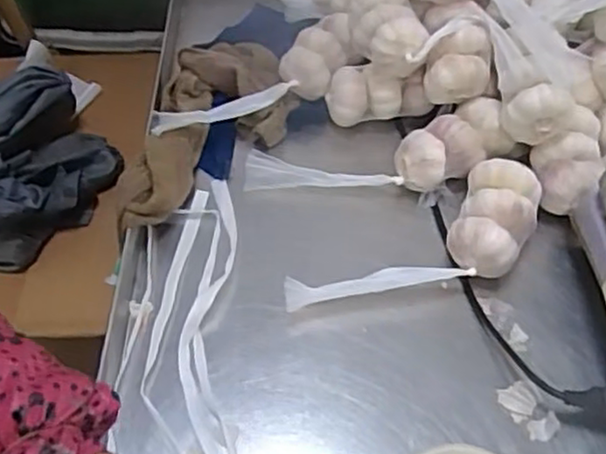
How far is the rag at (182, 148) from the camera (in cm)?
68.3
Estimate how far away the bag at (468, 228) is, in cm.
59.0
